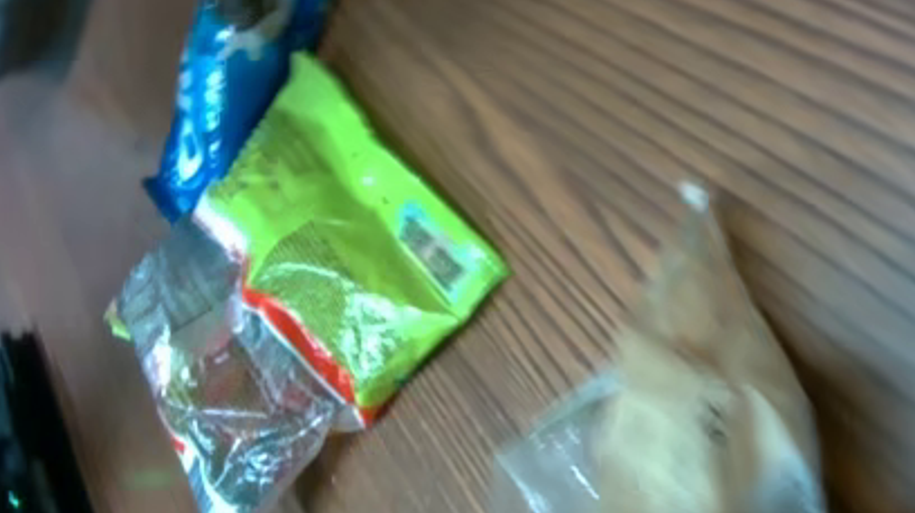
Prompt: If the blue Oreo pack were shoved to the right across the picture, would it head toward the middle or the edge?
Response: The middle

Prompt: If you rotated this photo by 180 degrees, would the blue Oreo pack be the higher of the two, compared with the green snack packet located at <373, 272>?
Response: No

